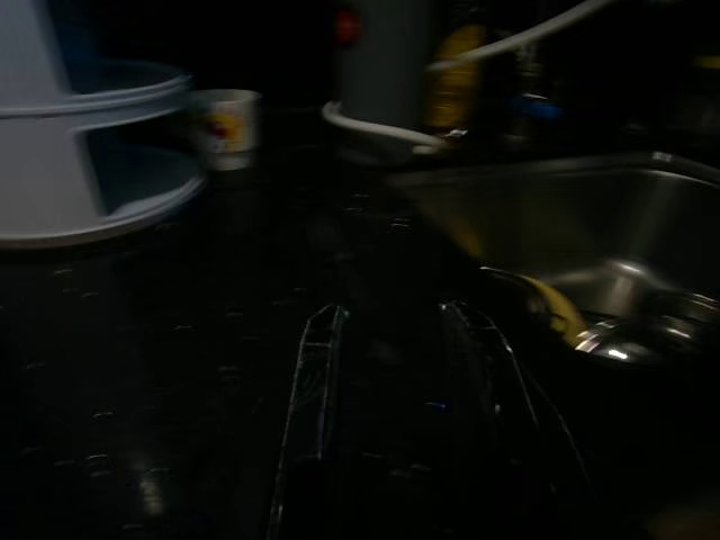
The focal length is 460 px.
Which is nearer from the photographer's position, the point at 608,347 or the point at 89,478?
the point at 89,478

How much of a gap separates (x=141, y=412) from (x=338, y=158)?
1.365 ft

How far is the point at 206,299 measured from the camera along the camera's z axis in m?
0.303

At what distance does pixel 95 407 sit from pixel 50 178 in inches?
8.15

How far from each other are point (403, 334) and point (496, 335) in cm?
18.0

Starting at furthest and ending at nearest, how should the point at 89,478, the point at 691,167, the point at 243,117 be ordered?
the point at 691,167
the point at 243,117
the point at 89,478

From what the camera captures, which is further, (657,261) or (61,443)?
(657,261)

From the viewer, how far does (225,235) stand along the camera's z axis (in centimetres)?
38.6

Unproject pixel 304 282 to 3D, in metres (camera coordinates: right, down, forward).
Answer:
(-0.041, 0.011, 0.324)

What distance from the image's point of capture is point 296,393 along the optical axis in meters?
0.079

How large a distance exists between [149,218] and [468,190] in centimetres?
38.2

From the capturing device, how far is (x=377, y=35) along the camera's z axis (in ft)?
1.563

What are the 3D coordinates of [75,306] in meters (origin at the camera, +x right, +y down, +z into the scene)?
(-0.187, 0.026, 0.295)

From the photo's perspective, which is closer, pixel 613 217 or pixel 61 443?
pixel 61 443

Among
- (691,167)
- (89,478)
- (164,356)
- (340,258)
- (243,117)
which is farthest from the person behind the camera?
(691,167)

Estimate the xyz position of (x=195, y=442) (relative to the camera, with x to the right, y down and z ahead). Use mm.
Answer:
(-76, 80, 206)

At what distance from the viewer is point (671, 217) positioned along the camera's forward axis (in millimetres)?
654

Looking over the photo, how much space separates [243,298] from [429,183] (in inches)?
13.37

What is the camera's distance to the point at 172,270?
33.5 centimetres

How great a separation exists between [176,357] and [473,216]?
1.463 feet

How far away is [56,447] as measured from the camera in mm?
202

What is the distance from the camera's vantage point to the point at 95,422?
215 millimetres

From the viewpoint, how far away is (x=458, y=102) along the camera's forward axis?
60.4cm
